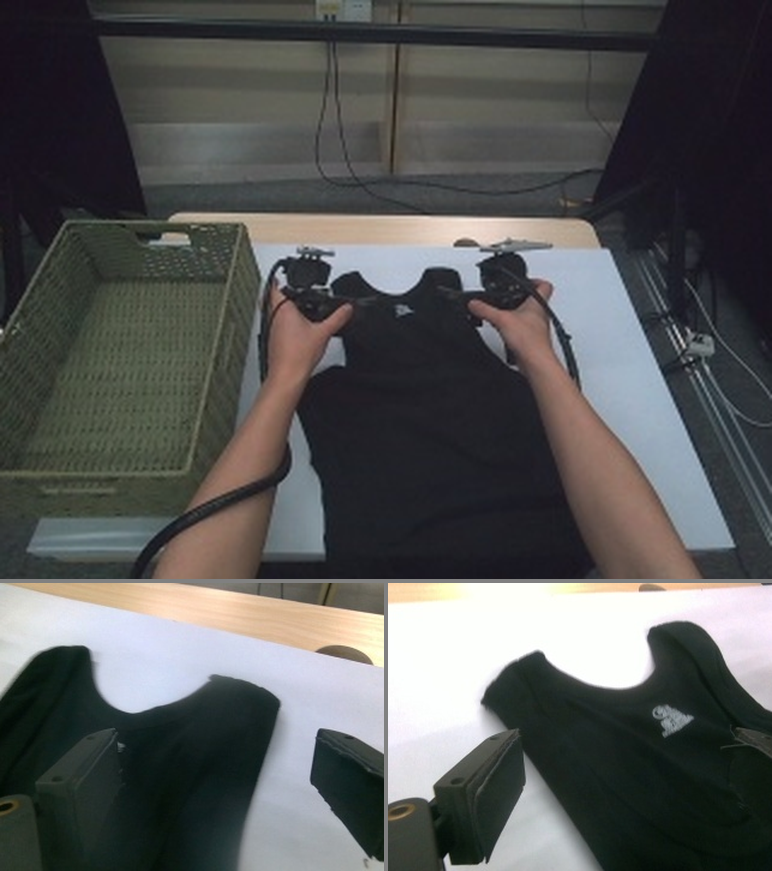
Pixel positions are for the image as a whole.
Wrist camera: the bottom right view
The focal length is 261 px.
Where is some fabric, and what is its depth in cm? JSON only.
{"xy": [616, 763], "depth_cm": 16.3}
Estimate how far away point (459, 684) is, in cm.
16.3
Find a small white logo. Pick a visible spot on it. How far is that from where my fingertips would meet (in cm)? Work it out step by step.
Where the fingertips would meet: at (622, 744), depth: about 11.4 cm
Small white logo: at (671, 721), depth: about 19.5 cm
Ahead = object depth - fingertip depth = 19.5 - 11.4 = 8.1 cm
Right of the fingertips: about 4.3 cm
Down from the fingertips: about -1.2 cm
Total distance = sqrt(ahead^2 + right^2 + down^2) = sqrt(8.1^2 + 4.3^2 + (-1.2)^2) = 9.2 cm
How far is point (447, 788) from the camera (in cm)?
6.1
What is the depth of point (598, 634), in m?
0.22
